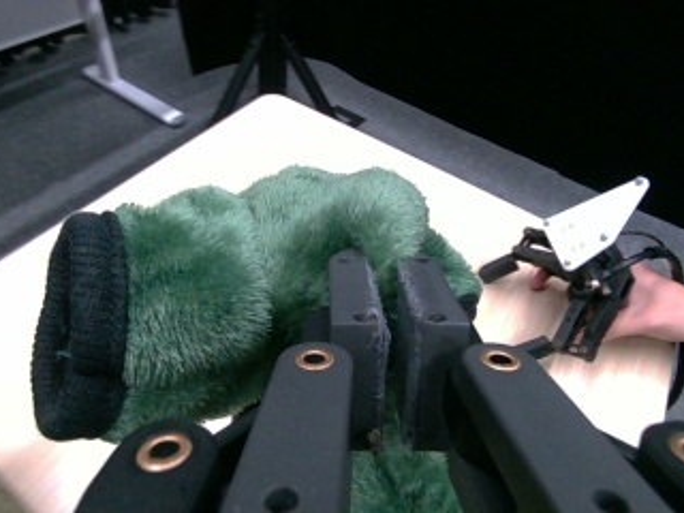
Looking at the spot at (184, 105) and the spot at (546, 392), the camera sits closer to the spot at (546, 392).
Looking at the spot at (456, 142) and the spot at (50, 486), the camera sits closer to the spot at (50, 486).
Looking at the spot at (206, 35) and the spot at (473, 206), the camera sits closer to the spot at (473, 206).
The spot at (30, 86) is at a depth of 1.74m.
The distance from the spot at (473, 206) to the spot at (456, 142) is 1.19m.
